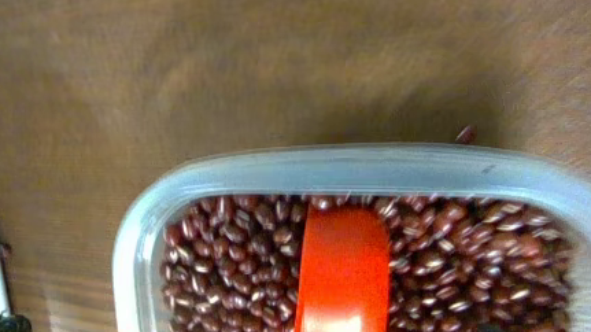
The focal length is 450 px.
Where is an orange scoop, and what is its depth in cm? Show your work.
Pixel: (342, 317)
Endpoints: (296, 314), (385, 326)
Apparent span = √((385 - 296)² + (326 - 314)²) = 90 px
Real span ≈ 2.7 cm
Distance = focal length × real span / apparent span = 450 × 2.7 / 90 = 13.5 cm
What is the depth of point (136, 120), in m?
0.23
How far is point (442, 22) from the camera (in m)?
0.17
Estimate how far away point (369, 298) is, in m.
0.13
